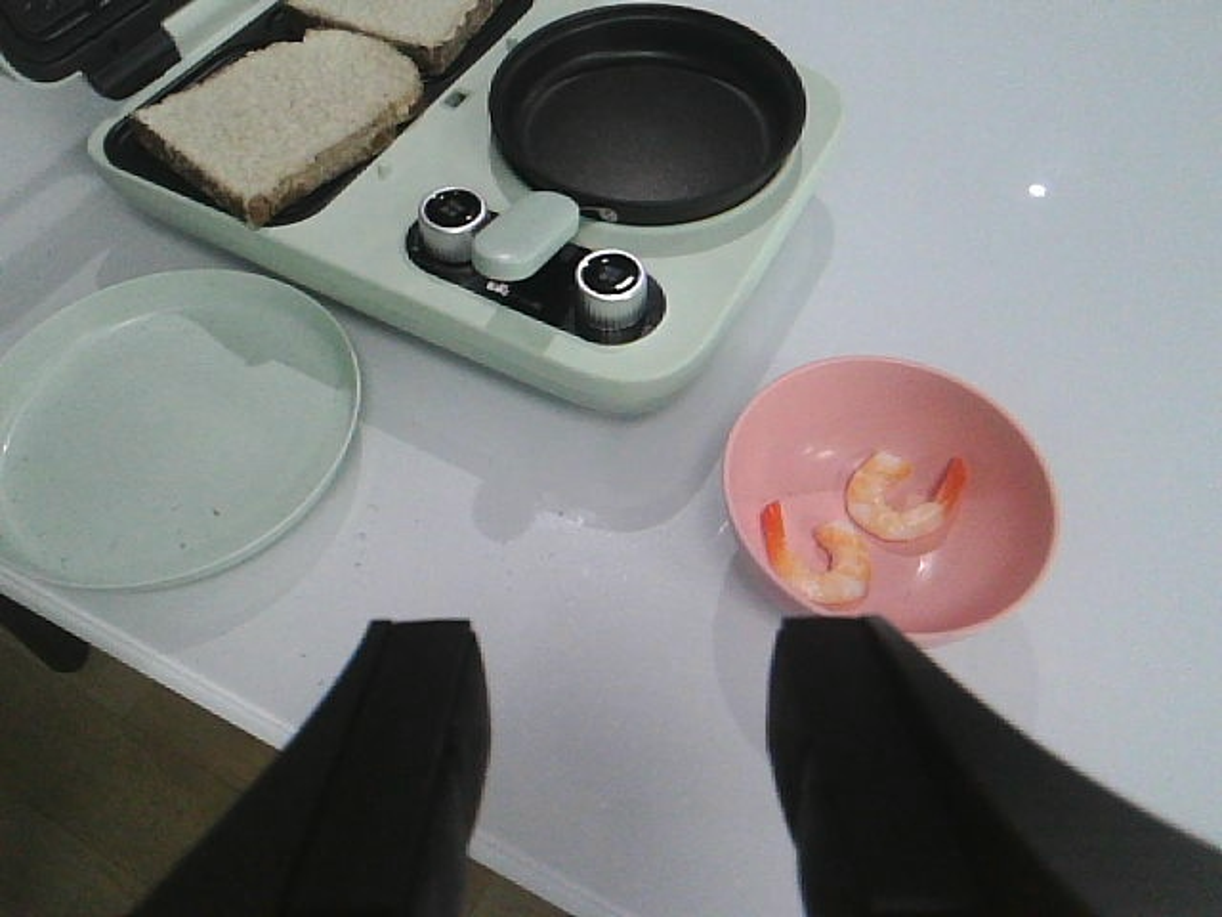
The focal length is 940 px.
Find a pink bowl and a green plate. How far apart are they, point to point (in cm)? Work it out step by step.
Pink bowl: pixel (795, 447), depth ≈ 43.2 cm
Green plate: pixel (180, 409), depth ≈ 47.0 cm
Gap across the image ≈ 29.9 cm
Depth gap = 47.0 − 43.2 = 3.8 cm
Straight-line distance = √(gap across the image² + depth gap²) = √(29.9² + 3.8²) = 30.1 cm
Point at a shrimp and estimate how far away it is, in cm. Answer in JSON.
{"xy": [842, 583], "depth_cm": 40.9}
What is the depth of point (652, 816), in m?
0.37
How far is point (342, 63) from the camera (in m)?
0.52
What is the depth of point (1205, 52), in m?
0.65
